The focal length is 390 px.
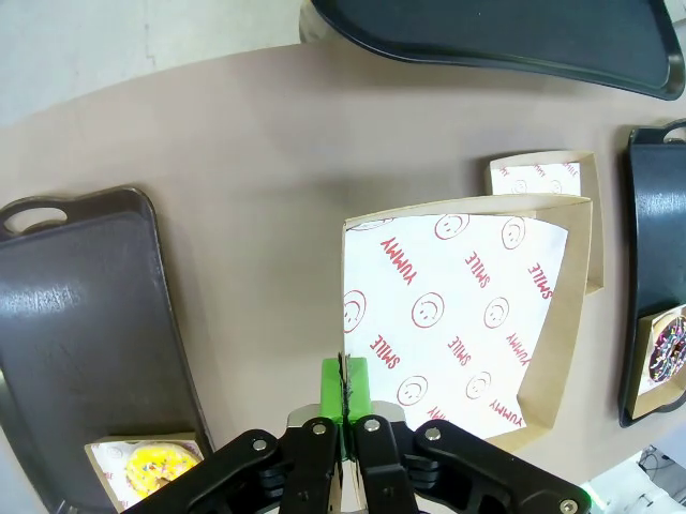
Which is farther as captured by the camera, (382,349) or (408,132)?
(408,132)

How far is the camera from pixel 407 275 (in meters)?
0.16

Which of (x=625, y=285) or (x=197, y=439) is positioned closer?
(x=197, y=439)

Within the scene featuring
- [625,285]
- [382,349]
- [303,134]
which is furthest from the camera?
[625,285]

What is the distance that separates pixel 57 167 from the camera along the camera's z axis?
0.972ft

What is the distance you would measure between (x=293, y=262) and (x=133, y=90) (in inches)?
8.69

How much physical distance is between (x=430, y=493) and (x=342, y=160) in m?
0.28

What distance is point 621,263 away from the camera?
37.5cm

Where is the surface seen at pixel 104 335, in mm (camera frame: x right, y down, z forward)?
(-229, 71, 321)

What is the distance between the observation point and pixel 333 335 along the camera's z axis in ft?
1.14

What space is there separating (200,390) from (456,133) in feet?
1.12

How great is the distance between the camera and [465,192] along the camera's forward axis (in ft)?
1.12

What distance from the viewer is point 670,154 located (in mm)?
360

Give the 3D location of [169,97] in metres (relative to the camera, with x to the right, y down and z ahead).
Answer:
(-0.154, -0.147, 0.301)

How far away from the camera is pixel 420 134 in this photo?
330 millimetres

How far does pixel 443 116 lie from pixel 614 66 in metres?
0.16

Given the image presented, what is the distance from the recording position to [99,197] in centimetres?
28.5
